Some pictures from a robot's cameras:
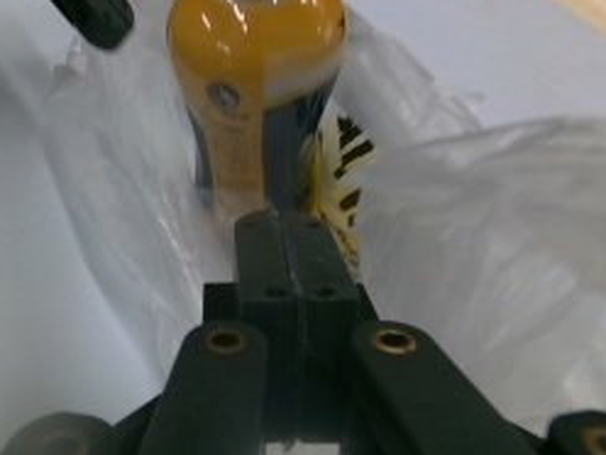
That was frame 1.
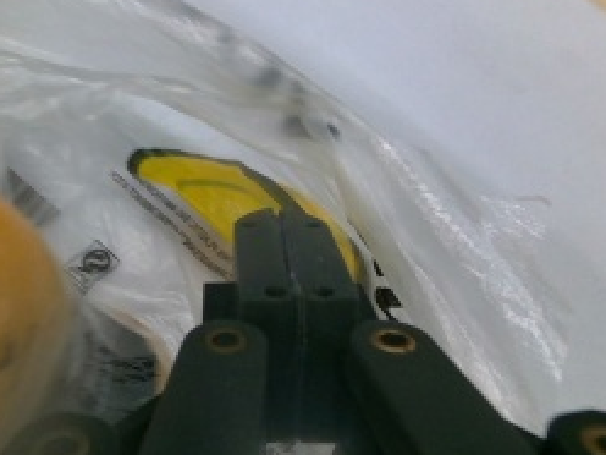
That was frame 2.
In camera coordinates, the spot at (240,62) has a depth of twenty-three centimetres.
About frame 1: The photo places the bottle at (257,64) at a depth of sixteen centimetres.
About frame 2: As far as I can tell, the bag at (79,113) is twenty-two centimetres from the camera.
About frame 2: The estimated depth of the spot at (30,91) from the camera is twenty-two centimetres.
